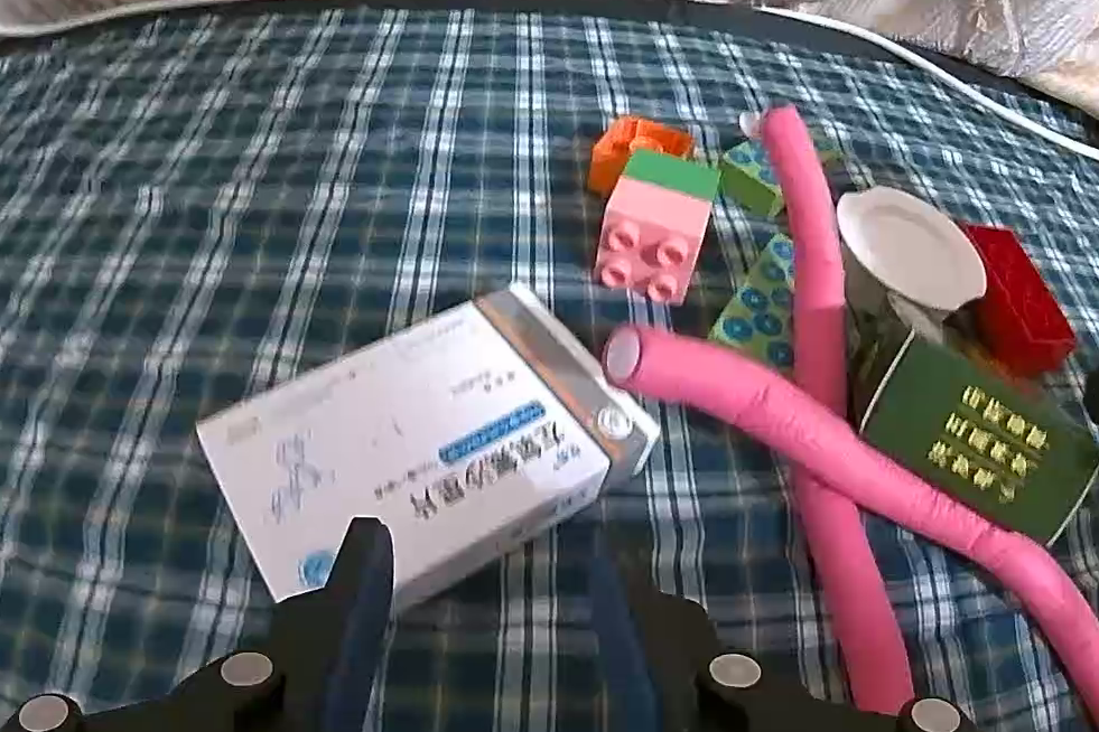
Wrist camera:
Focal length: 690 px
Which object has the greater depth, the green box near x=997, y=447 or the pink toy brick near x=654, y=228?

the pink toy brick

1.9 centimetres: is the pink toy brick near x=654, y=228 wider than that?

yes

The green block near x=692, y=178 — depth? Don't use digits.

twenty-two centimetres

